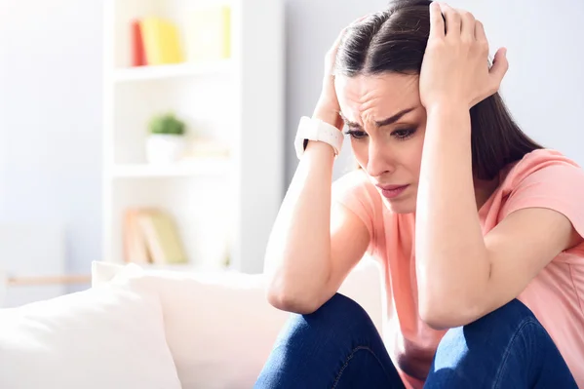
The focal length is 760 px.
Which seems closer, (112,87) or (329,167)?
(329,167)

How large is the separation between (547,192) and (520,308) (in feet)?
0.71

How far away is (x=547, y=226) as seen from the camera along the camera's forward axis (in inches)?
49.4

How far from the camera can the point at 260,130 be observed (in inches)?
119

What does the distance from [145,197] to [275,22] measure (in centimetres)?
105

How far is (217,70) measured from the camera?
3066mm

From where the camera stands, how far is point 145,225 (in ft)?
11.0

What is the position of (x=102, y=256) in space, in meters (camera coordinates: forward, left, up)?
(3.95, 0.98, -0.32)

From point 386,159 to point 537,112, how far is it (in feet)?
4.50

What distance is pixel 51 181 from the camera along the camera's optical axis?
13.2 ft

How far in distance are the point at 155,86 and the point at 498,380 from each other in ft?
8.82

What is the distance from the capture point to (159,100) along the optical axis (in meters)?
3.53

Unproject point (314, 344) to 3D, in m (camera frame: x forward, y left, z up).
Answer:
(1.31, -0.04, -0.26)

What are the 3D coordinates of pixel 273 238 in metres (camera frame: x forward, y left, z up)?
(1.52, 0.04, -0.09)

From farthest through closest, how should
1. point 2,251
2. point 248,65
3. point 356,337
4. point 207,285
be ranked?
point 2,251 → point 248,65 → point 207,285 → point 356,337

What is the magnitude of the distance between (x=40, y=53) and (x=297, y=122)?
168cm

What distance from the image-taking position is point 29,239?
3.69 m

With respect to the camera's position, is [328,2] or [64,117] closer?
[328,2]

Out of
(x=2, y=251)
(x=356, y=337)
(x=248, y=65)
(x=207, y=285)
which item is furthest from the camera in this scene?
(x=2, y=251)

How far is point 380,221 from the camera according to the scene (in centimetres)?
165

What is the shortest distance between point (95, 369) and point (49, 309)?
0.17 m

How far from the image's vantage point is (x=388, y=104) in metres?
1.31

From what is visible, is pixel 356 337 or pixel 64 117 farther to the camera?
pixel 64 117
